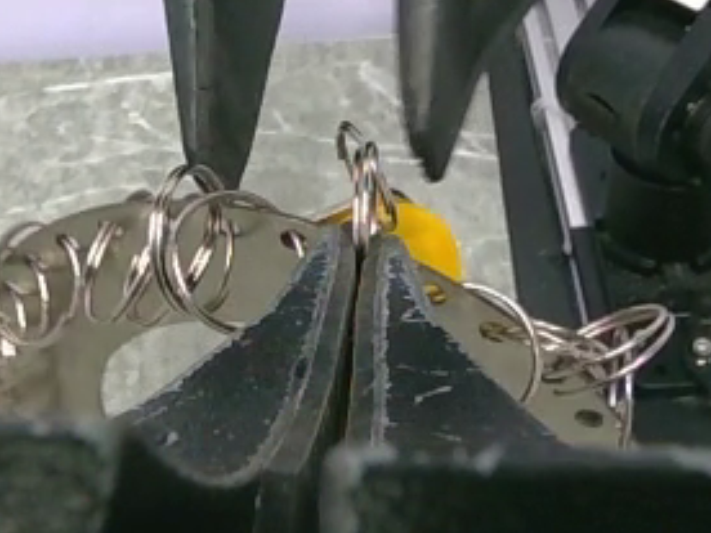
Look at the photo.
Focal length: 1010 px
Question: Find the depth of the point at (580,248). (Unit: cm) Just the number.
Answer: 53.3

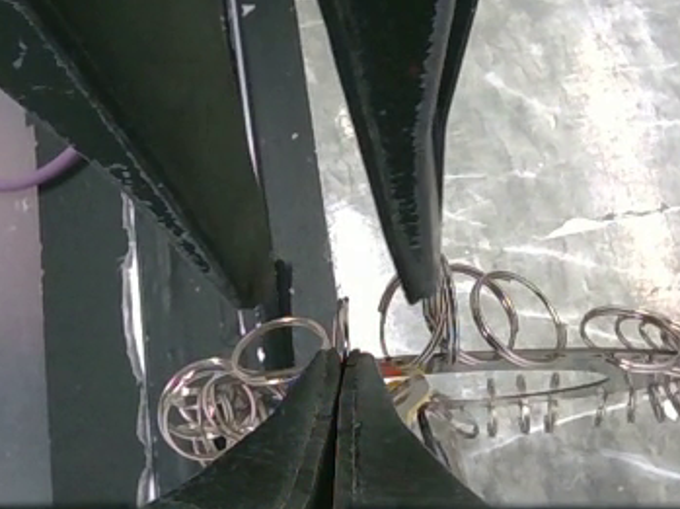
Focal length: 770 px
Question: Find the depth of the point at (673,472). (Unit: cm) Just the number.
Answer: 30.1

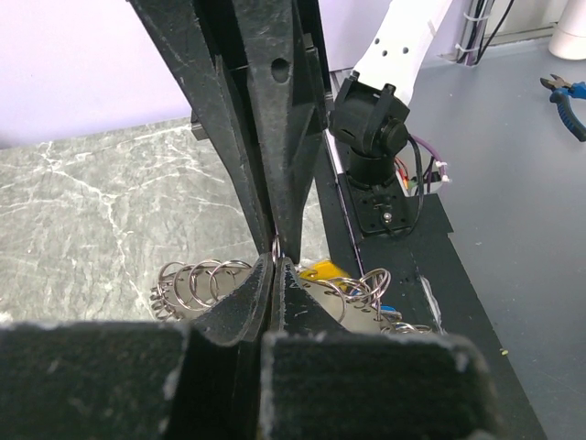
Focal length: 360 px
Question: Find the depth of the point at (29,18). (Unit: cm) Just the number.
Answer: 56.3

